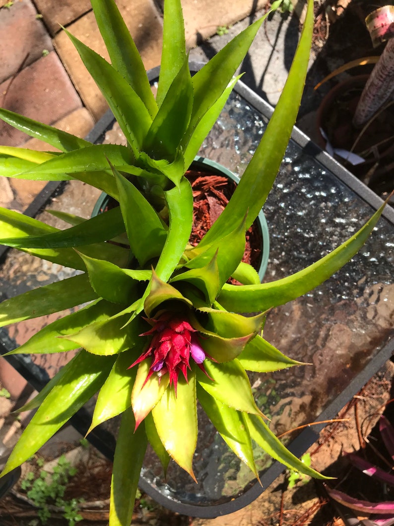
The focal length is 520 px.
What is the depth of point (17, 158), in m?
0.395
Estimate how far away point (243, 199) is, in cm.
37.9
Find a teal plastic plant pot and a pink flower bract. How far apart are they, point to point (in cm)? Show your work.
Teal plastic plant pot: at (235, 178), depth ≈ 52.6 cm
Pink flower bract: at (172, 346), depth ≈ 35.1 cm
Offset in the image plane ≈ 15.2 cm
Depth offset = 52.6 - 35.1 = 17.5 cm
Straight-line distance = √(offset in the image plane² + depth offset²) = √(15.2² + 17.5²) = 23.2 cm
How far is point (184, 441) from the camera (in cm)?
34.9
